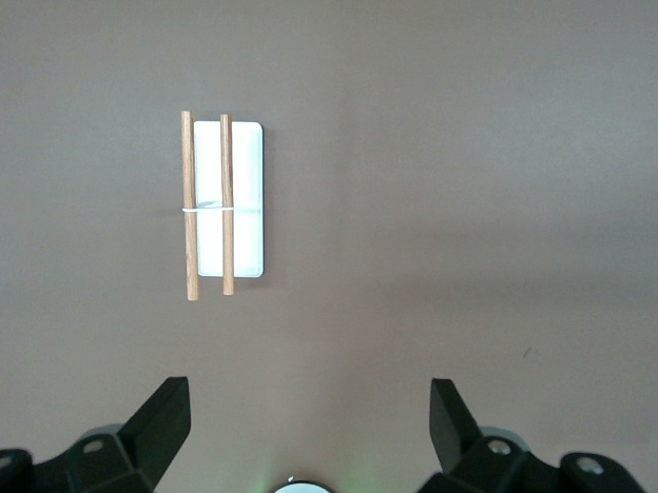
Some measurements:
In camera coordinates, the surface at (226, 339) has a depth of 68.8 centimeters.
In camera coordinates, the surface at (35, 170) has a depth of 64.4 centimeters.
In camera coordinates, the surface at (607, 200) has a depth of 64.3 centimeters.
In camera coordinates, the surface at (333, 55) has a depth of 61.2 centimeters.
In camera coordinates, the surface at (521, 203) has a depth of 64.5 centimeters.
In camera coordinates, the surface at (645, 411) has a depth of 70.3 centimeters.
